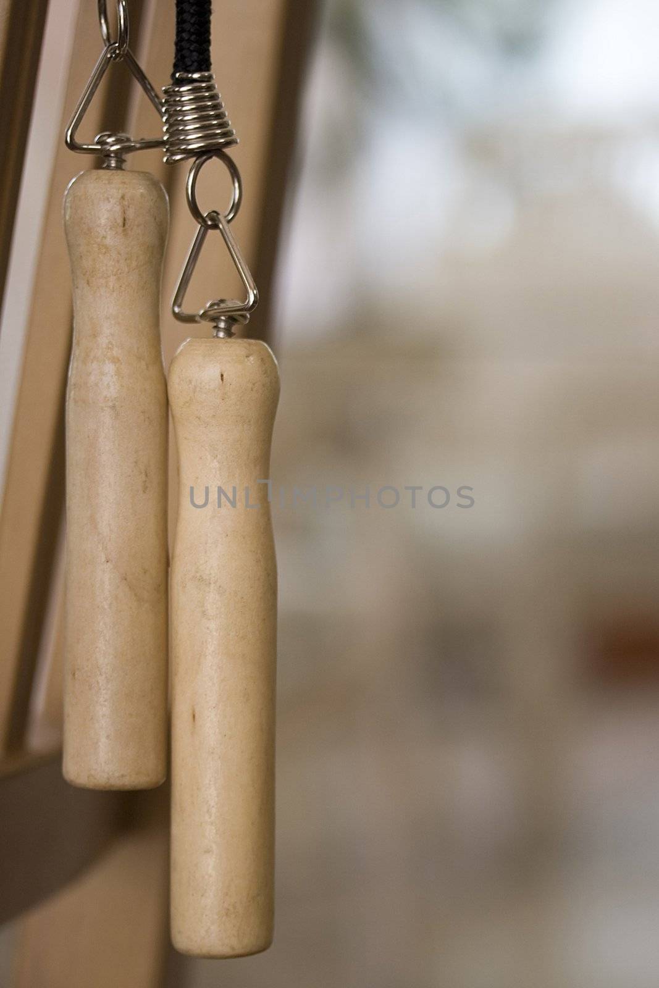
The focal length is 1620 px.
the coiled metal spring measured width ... 0.017m
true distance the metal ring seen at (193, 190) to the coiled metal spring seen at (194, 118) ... 0.015m
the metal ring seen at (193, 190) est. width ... 0.012m
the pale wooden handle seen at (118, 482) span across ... 0.019m
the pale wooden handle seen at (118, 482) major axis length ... 0.124m
